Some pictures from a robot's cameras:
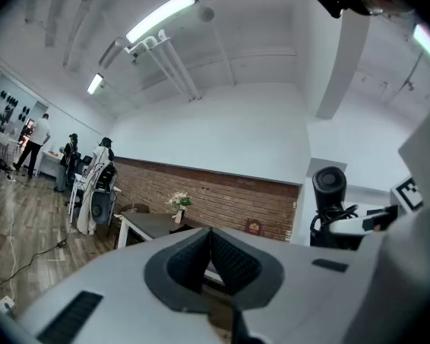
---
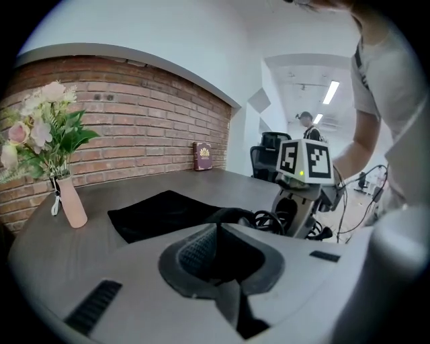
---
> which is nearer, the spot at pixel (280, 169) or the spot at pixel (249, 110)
the spot at pixel (280, 169)
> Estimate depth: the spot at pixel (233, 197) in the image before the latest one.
approximately 1.37 m
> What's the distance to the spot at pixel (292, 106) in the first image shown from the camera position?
approximately 1.31 m
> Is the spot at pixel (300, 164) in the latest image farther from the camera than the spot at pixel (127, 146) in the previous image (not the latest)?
no
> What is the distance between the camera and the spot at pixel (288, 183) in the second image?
approximately 0.16 m
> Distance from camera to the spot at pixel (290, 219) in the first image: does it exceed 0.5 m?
yes
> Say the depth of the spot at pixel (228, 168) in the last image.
approximately 1.20 m
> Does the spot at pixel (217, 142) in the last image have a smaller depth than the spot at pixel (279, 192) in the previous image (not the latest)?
yes
